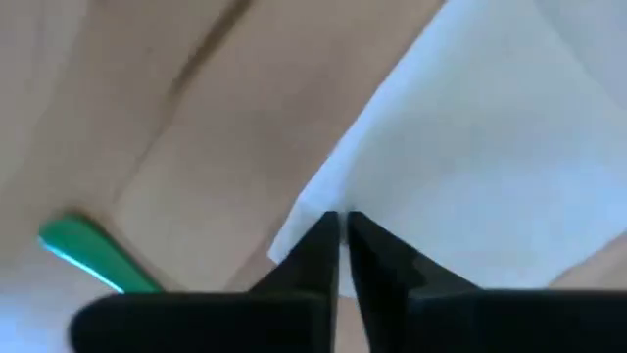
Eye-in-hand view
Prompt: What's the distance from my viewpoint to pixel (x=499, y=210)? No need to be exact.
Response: Approximately 5 inches.

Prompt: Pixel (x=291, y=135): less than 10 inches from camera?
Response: Yes.

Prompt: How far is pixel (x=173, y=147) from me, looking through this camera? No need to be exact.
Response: Approximately 4 inches.

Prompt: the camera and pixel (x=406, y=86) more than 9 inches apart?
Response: No.

